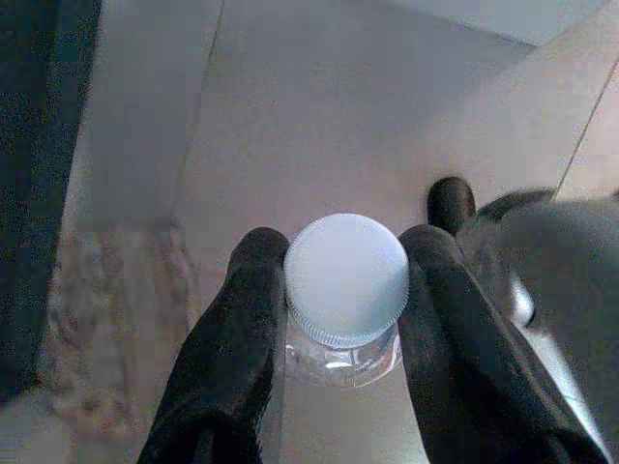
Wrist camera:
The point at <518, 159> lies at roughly 0.591 m from the camera.
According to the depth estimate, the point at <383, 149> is 0.602 m from the camera.
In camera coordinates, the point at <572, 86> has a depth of 0.573 m.
